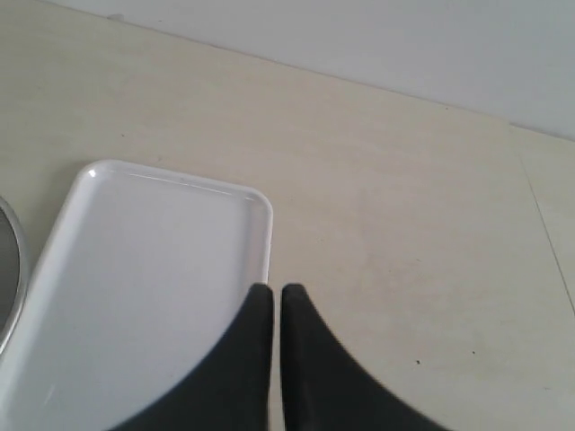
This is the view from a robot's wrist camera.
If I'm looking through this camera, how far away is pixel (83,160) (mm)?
453

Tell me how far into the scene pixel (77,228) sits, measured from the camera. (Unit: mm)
409

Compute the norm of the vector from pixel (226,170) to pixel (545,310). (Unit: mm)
384

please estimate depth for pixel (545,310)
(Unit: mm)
491

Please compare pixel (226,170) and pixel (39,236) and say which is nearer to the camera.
pixel (39,236)

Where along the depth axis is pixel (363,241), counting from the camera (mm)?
484

